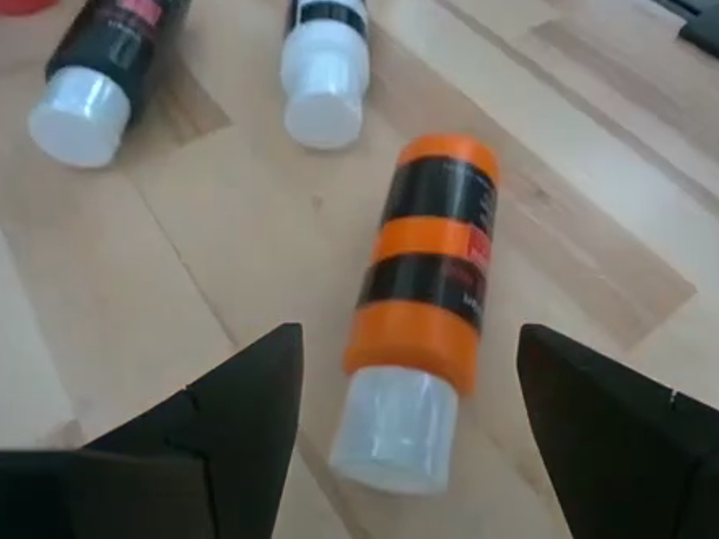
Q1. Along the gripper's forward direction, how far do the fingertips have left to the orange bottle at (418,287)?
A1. approximately 2.0 centimeters

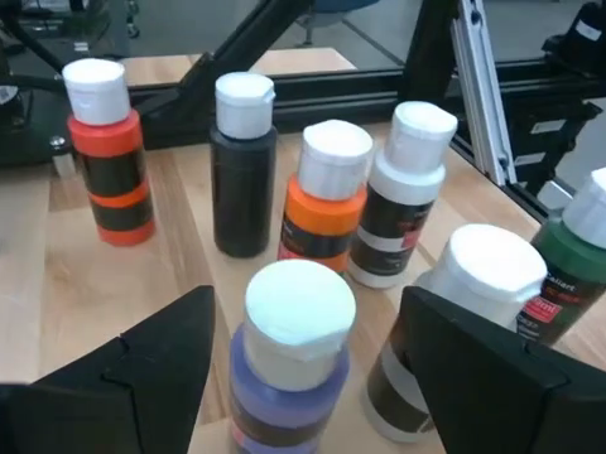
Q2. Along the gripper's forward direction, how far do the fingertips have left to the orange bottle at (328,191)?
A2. approximately 5.9 centimeters

